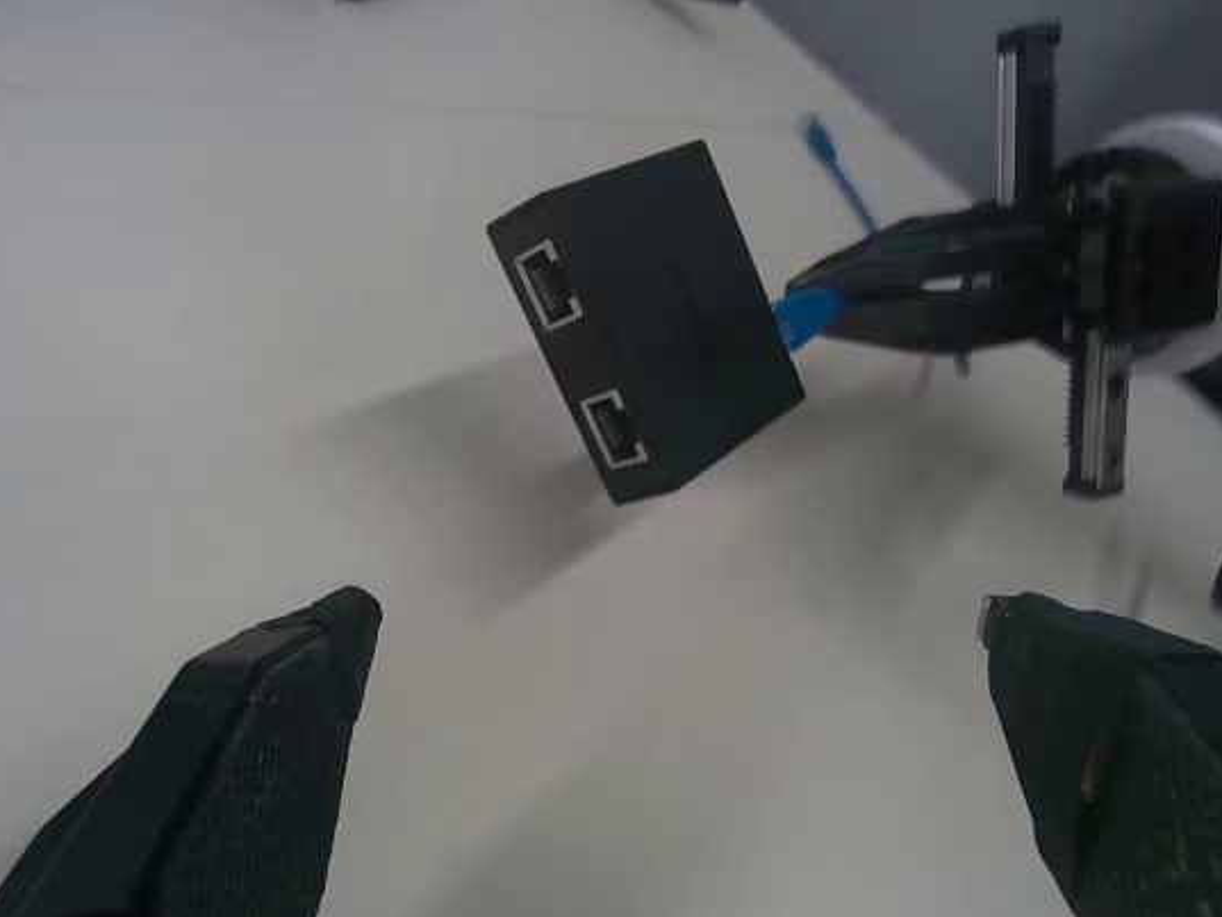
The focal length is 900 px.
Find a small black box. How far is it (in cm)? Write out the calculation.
Location: (631, 269)
Opposite edges: (593, 178), (708, 466)
Apparent size = sqrt((708 - 593)**2 + (466 - 178)**2) = 310 px
True size ~ 6.1 cm
Distance from the camera = focal length * true size / apparent size = 900 * 6.1 / 310 = 17.7 cm
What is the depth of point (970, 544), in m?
0.32
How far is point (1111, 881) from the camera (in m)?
0.07
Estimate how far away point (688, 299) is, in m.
0.19
